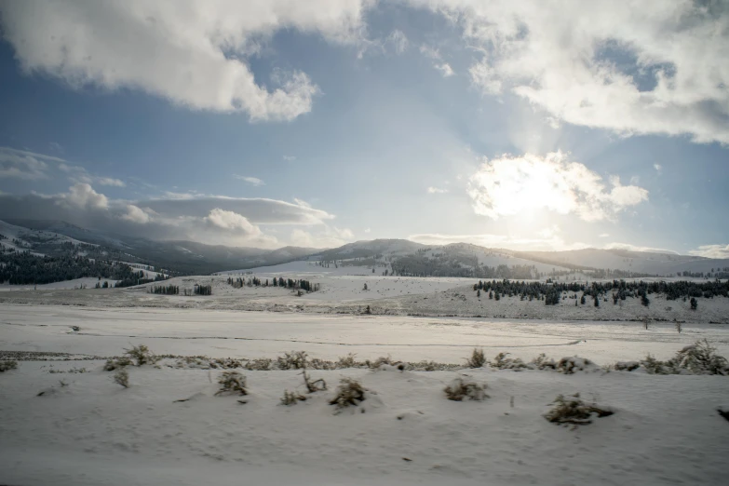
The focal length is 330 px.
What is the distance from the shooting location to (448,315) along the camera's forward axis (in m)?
50.4

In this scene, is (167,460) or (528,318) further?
(528,318)

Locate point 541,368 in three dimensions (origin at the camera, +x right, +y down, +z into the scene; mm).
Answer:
(4871, 3448, 9188)

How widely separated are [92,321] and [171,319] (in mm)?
7604

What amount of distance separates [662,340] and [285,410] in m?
31.2

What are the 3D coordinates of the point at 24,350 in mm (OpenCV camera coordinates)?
(-17936, 5676, 17609)

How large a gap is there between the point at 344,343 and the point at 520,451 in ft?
63.7

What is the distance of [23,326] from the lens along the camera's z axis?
27.4 metres

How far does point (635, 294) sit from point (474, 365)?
5117 centimetres

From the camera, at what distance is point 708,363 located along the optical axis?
8.74 metres

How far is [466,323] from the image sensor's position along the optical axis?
39281 mm

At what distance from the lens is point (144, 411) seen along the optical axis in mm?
6402

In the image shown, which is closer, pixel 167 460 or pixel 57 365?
pixel 167 460

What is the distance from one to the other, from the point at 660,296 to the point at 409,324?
120 ft

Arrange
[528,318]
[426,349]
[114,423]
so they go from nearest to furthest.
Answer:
[114,423]
[426,349]
[528,318]

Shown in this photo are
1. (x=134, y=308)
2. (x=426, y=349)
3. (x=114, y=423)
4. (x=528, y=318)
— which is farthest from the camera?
(x=134, y=308)

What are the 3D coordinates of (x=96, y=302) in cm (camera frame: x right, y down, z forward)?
(-5440, 1199, 6769)

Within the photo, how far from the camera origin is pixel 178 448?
5.33m

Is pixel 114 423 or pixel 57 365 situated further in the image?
pixel 57 365

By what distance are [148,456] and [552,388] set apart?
295 inches

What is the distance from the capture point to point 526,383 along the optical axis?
7309 millimetres

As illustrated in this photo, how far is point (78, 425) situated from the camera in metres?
6.03

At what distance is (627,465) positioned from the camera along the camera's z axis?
444 cm
